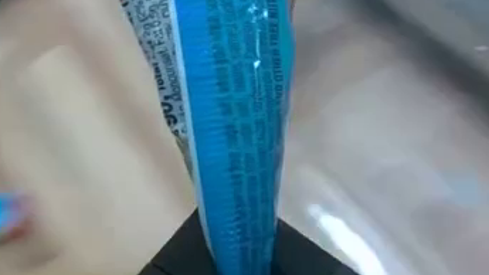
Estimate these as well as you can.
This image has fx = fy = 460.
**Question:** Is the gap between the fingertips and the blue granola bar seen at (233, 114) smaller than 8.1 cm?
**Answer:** Yes

